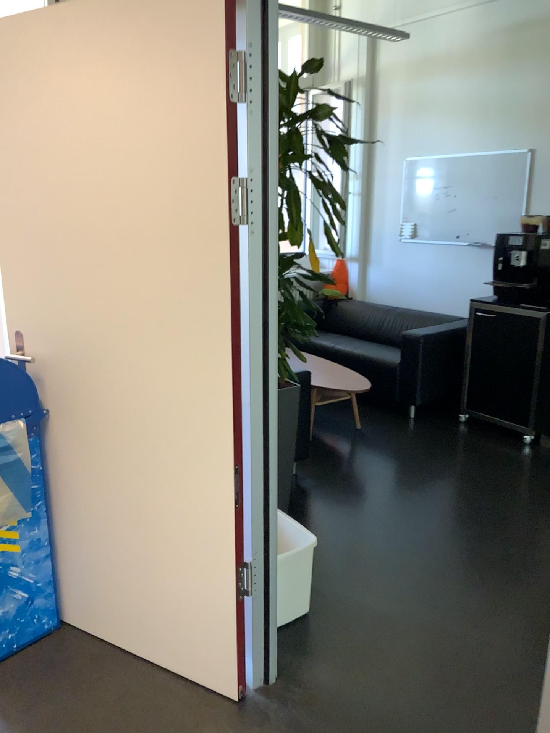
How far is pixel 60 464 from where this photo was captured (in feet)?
7.13

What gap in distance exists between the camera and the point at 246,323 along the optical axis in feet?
5.75

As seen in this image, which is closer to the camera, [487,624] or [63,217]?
[63,217]

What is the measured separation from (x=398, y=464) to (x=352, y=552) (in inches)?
42.5

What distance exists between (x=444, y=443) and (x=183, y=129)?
305cm

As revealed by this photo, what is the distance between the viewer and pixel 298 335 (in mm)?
2922

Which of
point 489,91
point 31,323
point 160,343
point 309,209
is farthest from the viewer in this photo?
point 489,91

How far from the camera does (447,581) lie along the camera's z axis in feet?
8.47

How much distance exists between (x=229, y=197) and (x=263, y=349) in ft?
1.66

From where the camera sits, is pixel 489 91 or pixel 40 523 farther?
pixel 489 91

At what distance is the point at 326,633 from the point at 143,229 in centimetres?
159

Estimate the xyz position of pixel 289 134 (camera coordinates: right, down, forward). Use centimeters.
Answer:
(6, -91, 249)

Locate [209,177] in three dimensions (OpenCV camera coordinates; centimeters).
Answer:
(-17, -47, 160)

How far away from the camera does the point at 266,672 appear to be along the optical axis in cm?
207

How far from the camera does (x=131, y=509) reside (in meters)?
2.03

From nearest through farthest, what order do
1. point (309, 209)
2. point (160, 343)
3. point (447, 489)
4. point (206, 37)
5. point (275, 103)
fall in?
point (206, 37) < point (160, 343) < point (275, 103) < point (309, 209) < point (447, 489)

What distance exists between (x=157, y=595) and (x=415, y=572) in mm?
1168

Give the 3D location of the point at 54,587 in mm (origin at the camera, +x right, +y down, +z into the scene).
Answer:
(-818, 852, 2283)

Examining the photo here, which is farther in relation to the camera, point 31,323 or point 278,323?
point 278,323

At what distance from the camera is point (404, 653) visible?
7.11ft

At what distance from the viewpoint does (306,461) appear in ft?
12.4

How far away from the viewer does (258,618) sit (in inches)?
80.1

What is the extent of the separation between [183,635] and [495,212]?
3.81 metres
